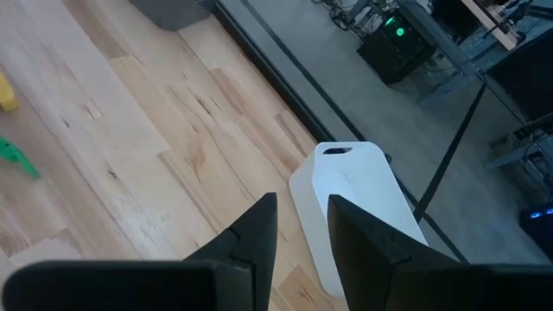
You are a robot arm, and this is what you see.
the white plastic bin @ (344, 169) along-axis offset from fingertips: 334 millimeters
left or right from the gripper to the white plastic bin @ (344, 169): right
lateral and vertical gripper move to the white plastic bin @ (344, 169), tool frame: 100 millimeters to the right, 130 millimeters down
